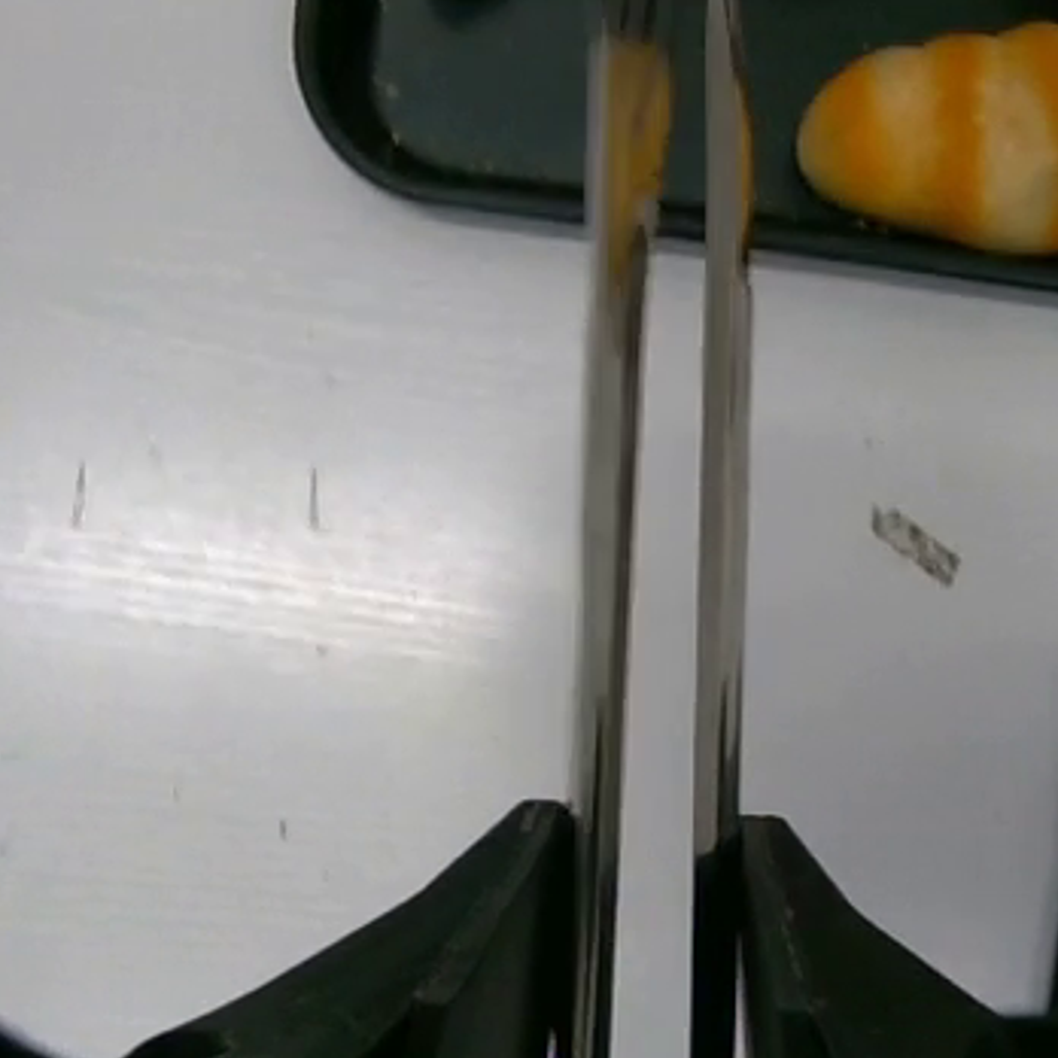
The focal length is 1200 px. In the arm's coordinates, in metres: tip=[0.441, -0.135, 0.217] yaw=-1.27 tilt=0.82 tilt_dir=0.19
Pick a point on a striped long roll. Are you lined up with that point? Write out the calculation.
Striped long roll: at (1029, 126)
Going straight down, the gripper lands at: (596, 706)
Offset right in the picture ≈ 0.111 m
Offset up in the picture ≈ 0.154 m
Picture right, in the arm's axes = (cos(yaw), sin(yaw)) = (cos(-1.27), sin(-1.27)) = (0.296, -0.955)
Picture up, in the arm's axes = (-sin(yaw), cos(yaw)) = (0.955, 0.296)
Move = offset right * picture right + offset up * picture up = 0.111 * (0.296, -0.955) + 0.154 * (0.955, 0.296) = (0.180, -0.060) m
New position = tip + move = (0.441, -0.135) + (0.180, -0.060) = (0.621, -0.195) m
Length of the move = sqrt(0.180^2 + (-0.060)^2) = 0.190 m
Lined up (within 0.02 m)? 0.190 >= 0.02, so no
